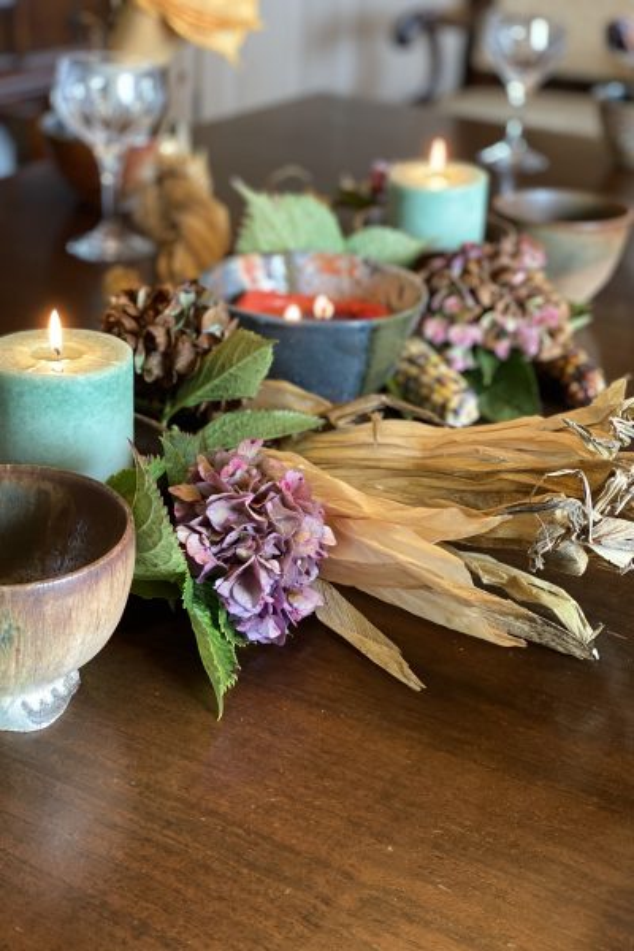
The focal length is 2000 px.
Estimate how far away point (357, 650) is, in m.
1.03
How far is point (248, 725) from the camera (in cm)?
96.8
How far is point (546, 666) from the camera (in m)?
1.02
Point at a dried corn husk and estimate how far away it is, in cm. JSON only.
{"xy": [431, 566], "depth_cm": 100.0}
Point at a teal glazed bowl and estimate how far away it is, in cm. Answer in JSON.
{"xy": [327, 341], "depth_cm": 118.6}
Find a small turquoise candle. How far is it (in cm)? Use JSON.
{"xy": [438, 200], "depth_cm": 142.7}
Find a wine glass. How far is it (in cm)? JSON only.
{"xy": [108, 130], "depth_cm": 166.8}
